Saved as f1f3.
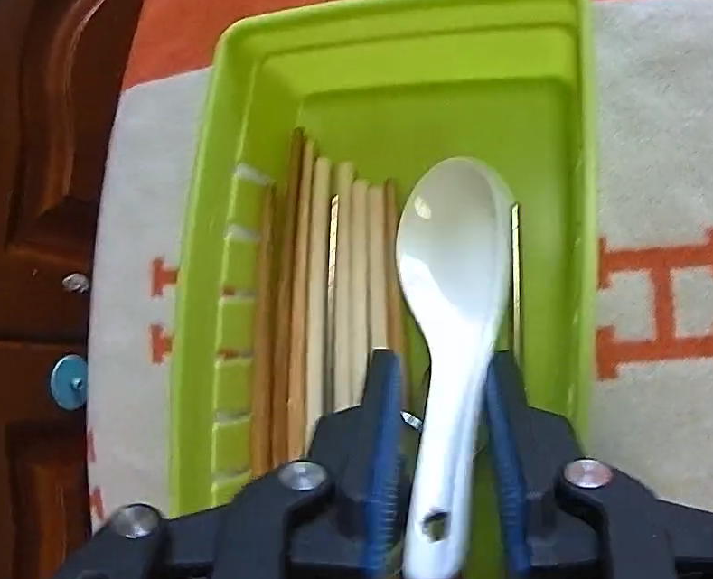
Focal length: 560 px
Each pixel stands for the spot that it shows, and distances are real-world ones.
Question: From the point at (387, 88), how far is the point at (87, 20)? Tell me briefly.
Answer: Straight line: 300 millimetres.

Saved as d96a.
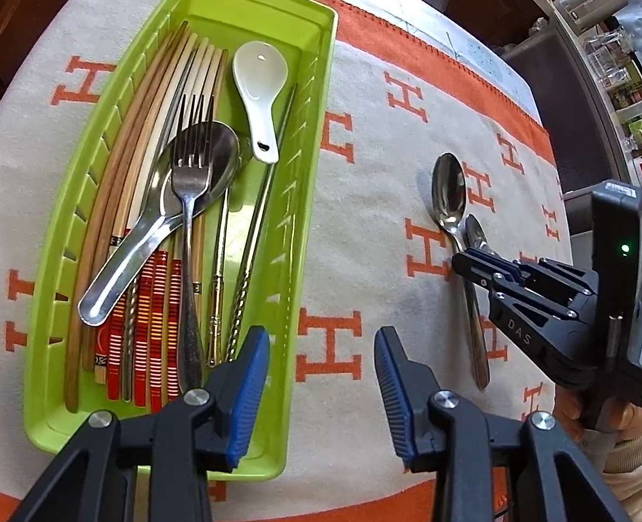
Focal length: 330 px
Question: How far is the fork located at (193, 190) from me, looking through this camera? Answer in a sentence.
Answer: I'd estimate 165 millimetres.

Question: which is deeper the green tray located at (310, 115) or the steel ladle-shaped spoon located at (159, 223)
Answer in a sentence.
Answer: My answer is the green tray.

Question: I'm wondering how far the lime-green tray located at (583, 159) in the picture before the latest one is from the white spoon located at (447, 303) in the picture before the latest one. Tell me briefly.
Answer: 48 millimetres or so.

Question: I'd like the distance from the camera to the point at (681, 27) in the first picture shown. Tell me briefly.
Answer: 151 millimetres, roughly.

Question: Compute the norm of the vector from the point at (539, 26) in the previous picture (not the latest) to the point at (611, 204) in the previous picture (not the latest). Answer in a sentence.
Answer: The distance is about 60 millimetres.

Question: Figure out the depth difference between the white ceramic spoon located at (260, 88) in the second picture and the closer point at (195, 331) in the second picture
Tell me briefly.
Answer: Around 37 millimetres, I think.

